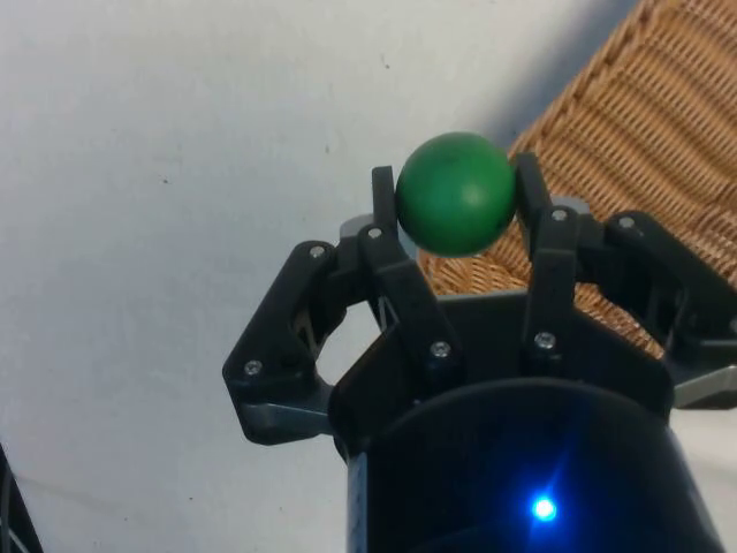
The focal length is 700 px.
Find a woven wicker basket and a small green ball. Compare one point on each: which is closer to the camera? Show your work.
Woven wicker basket: at (638, 135), depth ≈ 47.0 cm
Small green ball: at (456, 181), depth ≈ 19.7 cm
Depths: 19.7 < 47.0
Closer: small green ball
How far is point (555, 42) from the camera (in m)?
0.444
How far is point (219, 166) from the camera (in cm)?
48.3
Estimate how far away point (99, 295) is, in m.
0.539
